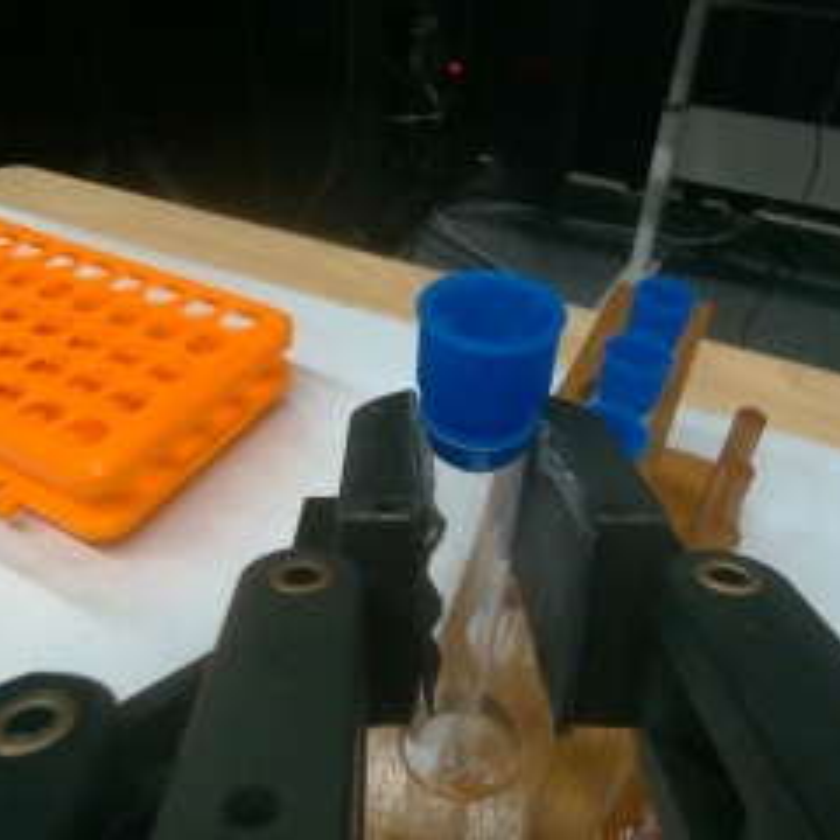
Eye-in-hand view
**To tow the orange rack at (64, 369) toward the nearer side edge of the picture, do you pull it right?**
no

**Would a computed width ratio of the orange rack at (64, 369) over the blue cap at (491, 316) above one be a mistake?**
no

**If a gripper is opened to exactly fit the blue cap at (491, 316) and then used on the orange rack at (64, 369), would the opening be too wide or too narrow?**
too narrow

